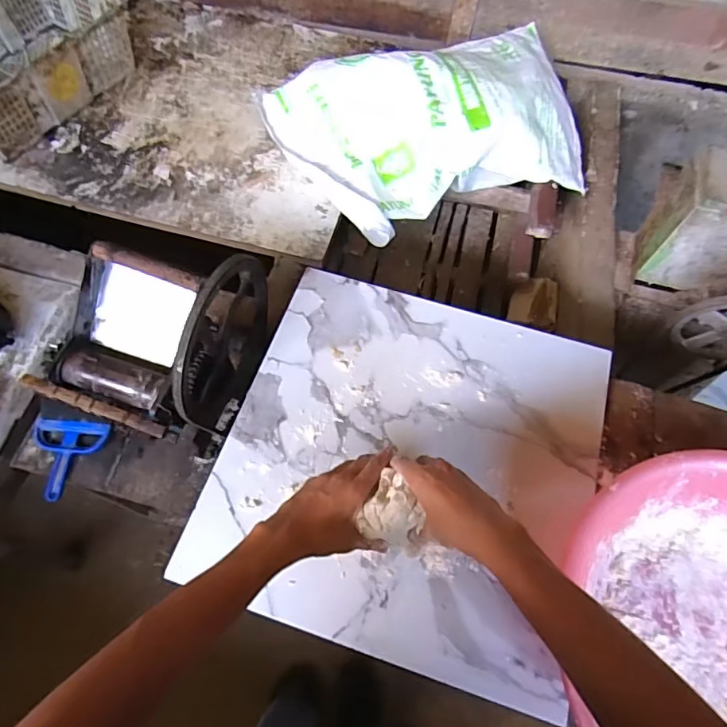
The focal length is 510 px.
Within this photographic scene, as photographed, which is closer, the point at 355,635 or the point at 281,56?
the point at 355,635

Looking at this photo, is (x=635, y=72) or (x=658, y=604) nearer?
(x=658, y=604)

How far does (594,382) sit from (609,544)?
0.726ft

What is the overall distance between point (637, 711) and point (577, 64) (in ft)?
5.405

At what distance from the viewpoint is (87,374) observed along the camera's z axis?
0.733 metres

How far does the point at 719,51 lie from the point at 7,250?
1902mm

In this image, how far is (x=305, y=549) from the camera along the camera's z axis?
504mm

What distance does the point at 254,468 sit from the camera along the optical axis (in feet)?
2.249

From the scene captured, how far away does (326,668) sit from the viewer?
4.246 feet

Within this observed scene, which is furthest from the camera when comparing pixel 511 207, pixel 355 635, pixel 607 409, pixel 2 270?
pixel 511 207

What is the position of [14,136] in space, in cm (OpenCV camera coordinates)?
(-82.0, -53.4, 118.9)

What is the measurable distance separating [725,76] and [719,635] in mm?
1553

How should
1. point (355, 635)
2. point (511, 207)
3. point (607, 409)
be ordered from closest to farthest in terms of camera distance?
point (355, 635), point (607, 409), point (511, 207)

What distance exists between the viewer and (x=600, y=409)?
2.356 ft

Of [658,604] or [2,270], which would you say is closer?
[658,604]

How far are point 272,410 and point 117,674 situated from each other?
402 millimetres

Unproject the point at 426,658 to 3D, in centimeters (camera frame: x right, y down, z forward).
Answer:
(7.4, 34.4, 58.8)

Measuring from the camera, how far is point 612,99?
4.513ft

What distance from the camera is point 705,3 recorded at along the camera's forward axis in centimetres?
129.9

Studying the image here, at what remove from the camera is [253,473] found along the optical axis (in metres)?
0.682

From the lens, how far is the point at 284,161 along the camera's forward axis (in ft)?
4.053

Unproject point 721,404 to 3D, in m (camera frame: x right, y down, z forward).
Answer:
(1.204, 0.138, 1.699)

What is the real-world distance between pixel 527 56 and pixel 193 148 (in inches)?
32.67
